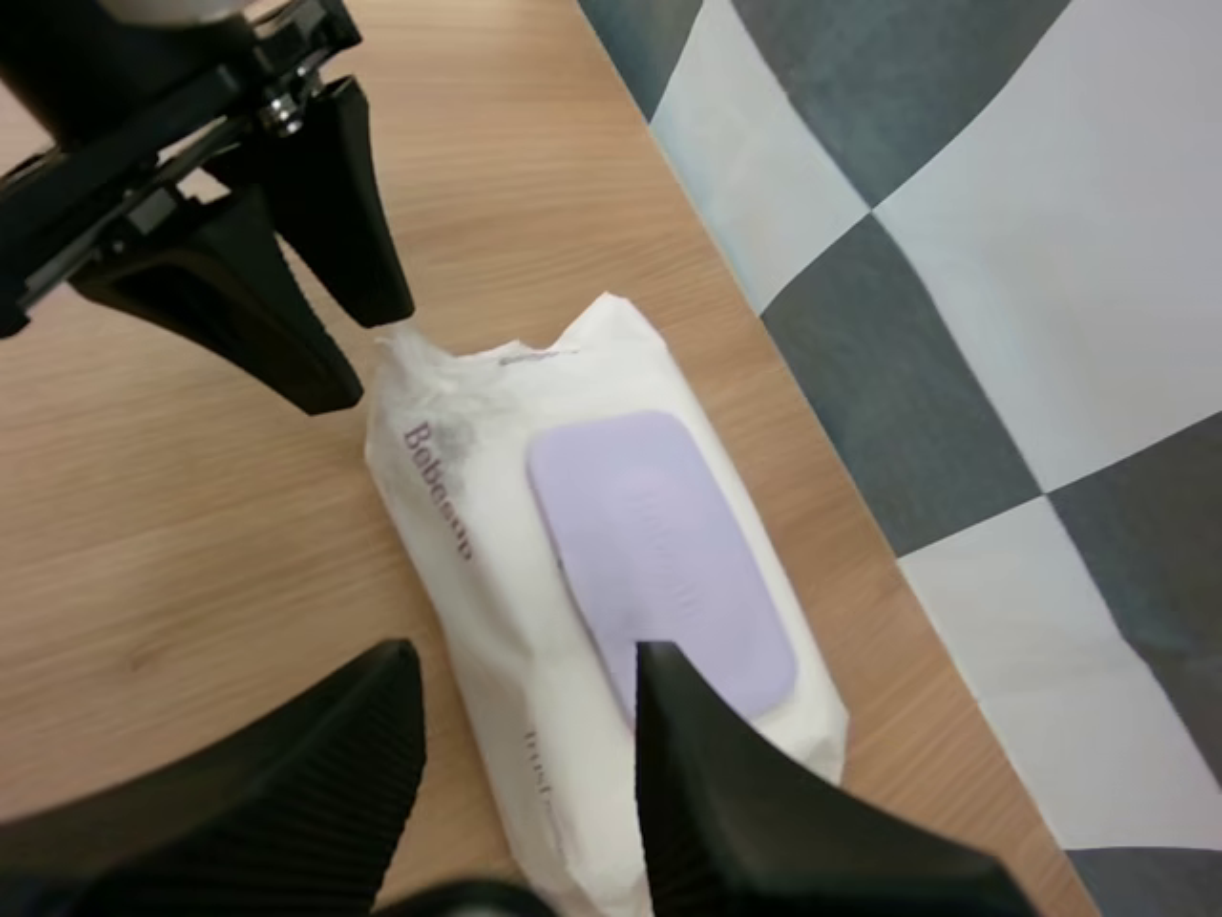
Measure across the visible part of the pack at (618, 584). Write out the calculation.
True size ≈ 12.1 cm
Opposite edges: (450, 648), (765, 530)
Apparent size = √((765 − 450)² + (648 − 530)²) = 336 px
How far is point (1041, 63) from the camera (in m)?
0.278
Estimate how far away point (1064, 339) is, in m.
0.300
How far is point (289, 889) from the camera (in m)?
0.073
